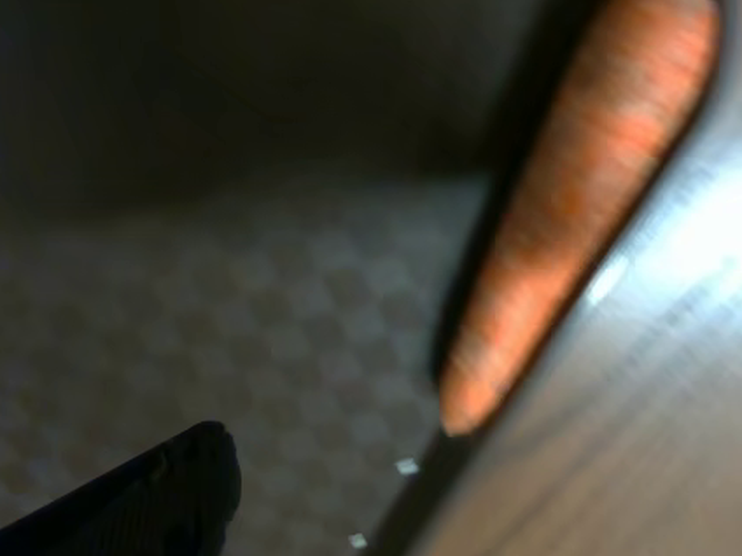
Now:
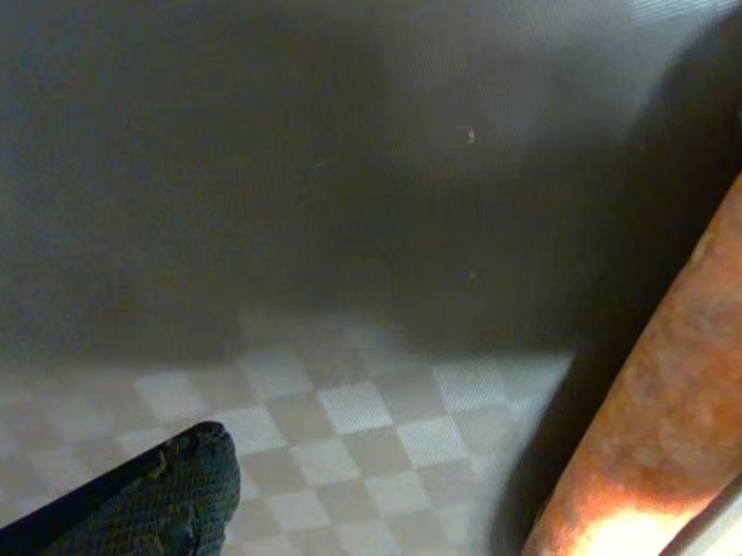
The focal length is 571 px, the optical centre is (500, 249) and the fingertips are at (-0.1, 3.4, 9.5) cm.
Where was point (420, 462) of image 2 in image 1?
[380, 296]
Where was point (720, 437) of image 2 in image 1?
[569, 221]
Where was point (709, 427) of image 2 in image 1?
[563, 214]
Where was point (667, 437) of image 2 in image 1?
[537, 222]
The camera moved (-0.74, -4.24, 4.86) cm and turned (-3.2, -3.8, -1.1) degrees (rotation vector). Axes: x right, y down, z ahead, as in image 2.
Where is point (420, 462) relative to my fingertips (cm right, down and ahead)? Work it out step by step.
In image 1: (380, 296)
Lens distortion: small
With the camera's turn undone = (380, 296) rotated by (3.2, 3.8, 1.1) degrees = (419, 262)
Parallax in y = 262 - 462 = -200 px
Pixels from centre = 262 - 249 = 13 px
Depth = (focal length * move down - pixels from centre * move ahead) / parallax = (571 * (-4.24) - 13 * 4.86) / (-200) = (-2421.04 - 63.18) / (-200) = -2484.22 / (-200) = 12.4 cm
Right of the camera = (x - centre x) * depth / focal length = (420 - 500) * 12.4 / 571 = -1.7 cm
Down from the camera = (y - centre y) * depth / focal length = (462 - 249) * 12.4 / 571 = 4.6 cm
Offset = (right, down, depth) - fingertips = (-1.7, 4.6, 12.4) - (-0.1, 3.4, 9.5) = (-1.6, 1.2, 2.9) cm
Between the fingers? no
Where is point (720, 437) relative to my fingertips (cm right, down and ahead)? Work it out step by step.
In image 1: (569, 221)
Lens distortion: small
With the camera's turn undone = (569, 221) rotated by (3.2, 3.8, 1.1) degrees = (609, 190)
Parallax in y = 190 - 437 = -247 px
Pixels from centre = 190 - 249 = -59 px
Depth = (focal length * move down - pixels from centre * move ahead) / parallax = (571 * (-4.24) - (-59) * 4.86) / (-247) = (-2421.04 - (-286.74)) / (-247) = -2134.3 / (-247) = 8.6 cm
Right of the camera = (x - centre x) * depth / focal length = (720 - 500) * 8.6 / 571 = 3.3 cm
Down from the camera = (y - centre y) * depth / focal length = (437 - 249) * 8.6 / 571 = 2.8 cm
Offset = (right, down, depth) - fingertips = (3.3, 2.8, 8.6) - (-0.1, 3.4, 9.5) = (3.4, -0.6, -0.9) cm
Between the fingers? maybe
